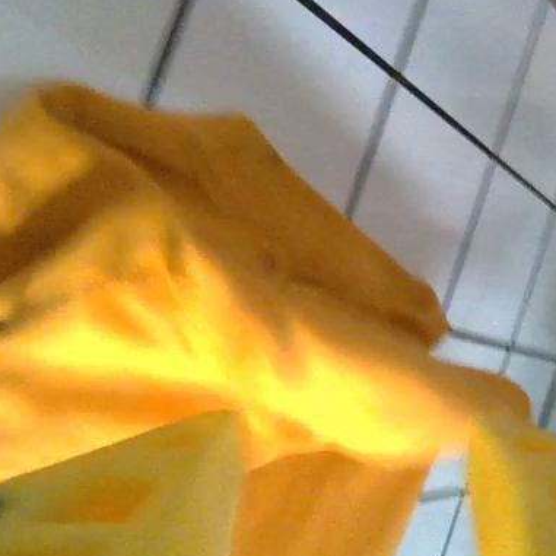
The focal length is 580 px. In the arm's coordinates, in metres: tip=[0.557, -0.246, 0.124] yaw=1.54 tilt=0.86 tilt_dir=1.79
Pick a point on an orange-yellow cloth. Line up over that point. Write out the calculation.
Orange-yellow cloth: pixel (124, 270)
Where the gripper would land: (105, 306)
Error right in the image ≈ 0.005 m
Error up in the image ≈ 0.009 m
Image right, in the arm's axes = (cos(yaw), sin(yaw)) = (cos(1.54), sin(1.54)) = (0.031, 1.000)
Image up, in the arm's axes = (-sin(yaw), cos(yaw)) = (-1.000, 0.031)
Move = error right * image right + error up * image up = 0.005 * (0.031, 1.000) + 0.009 * (-1.000, 0.031) = (-0.009, 0.005) m
Target = tip + move = (0.557, -0.246) + (-0.009, 0.005) = (0.548, -0.241) m
Length of the move = sqrt((-0.009)^2 + 0.005^2) = 0.010 m
Lined up before moving (within 0.02 m)? 0.010 < 0.02, so yes
